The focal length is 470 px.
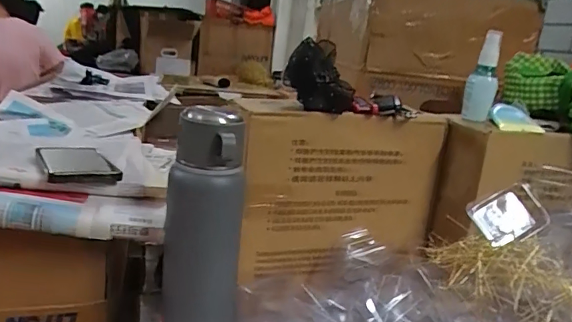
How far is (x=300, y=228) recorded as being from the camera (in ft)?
2.034

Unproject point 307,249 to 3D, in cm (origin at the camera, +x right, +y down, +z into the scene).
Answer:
(2.8, 12.0, 63.2)

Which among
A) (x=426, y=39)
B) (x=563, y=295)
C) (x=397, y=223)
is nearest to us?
(x=563, y=295)

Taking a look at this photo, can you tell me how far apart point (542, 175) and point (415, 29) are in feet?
1.138

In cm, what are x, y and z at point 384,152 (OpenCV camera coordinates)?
(13.1, -1.1, 62.4)

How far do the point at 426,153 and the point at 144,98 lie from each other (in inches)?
39.09

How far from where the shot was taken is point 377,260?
64.7 cm

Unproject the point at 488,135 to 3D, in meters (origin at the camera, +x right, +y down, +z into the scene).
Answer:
(0.256, -0.032, 0.592)

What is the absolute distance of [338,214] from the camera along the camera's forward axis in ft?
2.076

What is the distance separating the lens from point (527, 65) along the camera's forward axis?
71.2 cm

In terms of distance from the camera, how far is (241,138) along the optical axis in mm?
473

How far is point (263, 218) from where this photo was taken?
599mm

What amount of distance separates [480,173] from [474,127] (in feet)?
0.219

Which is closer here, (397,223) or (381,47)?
(397,223)

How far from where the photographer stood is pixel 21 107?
93.7cm

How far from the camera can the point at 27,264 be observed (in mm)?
602

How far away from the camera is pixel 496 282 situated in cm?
52.8

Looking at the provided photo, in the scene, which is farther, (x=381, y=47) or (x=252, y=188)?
(x=381, y=47)

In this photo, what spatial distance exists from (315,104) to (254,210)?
0.152 m

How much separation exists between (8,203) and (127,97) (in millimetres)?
942

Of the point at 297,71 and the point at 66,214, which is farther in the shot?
the point at 297,71

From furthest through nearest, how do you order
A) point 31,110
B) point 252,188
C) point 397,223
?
point 31,110 > point 397,223 > point 252,188

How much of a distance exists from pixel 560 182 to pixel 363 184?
0.860 ft
